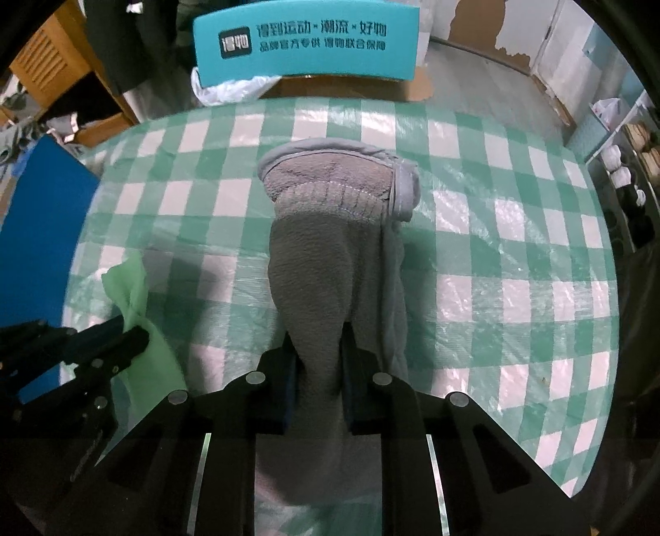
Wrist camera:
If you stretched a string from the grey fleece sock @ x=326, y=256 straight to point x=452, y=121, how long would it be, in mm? Approximately 197 millimeters
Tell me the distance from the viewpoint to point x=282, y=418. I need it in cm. Approximately 6 centimeters
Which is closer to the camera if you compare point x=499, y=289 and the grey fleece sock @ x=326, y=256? The grey fleece sock @ x=326, y=256
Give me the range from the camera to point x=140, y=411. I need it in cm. Approximately 12 centimeters
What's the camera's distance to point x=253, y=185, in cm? Approximately 20 centimeters
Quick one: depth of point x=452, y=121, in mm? Approximately 186 millimeters
